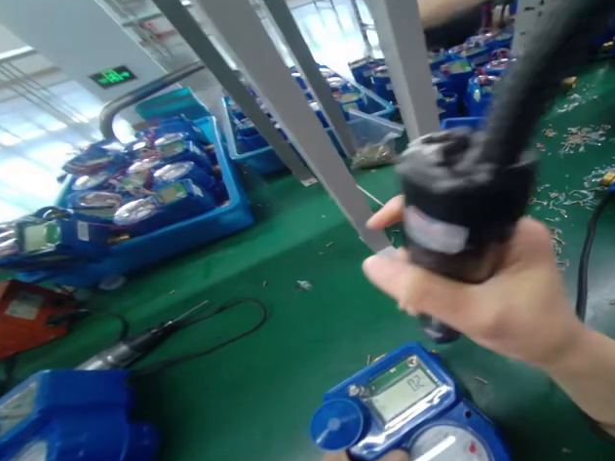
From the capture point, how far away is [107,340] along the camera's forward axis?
1.785ft

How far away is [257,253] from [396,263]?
0.501 metres

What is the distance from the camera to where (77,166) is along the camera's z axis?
0.809 m

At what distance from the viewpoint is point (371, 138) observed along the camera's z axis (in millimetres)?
647

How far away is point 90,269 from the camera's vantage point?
632 millimetres

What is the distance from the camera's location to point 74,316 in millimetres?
619

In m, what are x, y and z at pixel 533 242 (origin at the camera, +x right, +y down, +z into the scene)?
(0.091, 0.006, 0.106)

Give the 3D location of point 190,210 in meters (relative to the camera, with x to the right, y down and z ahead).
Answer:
(-0.176, -0.041, 0.597)

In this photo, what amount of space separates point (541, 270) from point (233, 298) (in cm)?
49.3

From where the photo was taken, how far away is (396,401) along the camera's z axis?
0.214m

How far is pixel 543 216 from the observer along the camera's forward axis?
37.7cm

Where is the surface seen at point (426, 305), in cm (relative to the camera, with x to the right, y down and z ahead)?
(4.1, 3.6, 10.2)

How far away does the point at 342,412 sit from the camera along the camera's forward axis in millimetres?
213

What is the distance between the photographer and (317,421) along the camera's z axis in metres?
0.217
